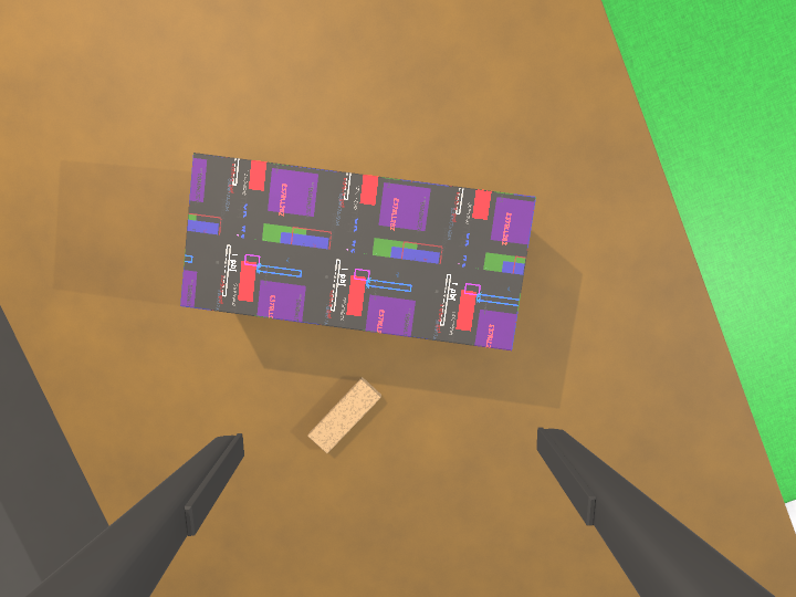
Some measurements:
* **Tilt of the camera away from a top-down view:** 5°
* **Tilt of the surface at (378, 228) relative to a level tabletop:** 0°
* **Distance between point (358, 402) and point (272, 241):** 146mm
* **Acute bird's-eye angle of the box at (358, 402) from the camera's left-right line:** 47°
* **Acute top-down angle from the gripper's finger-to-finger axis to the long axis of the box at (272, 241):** 8°
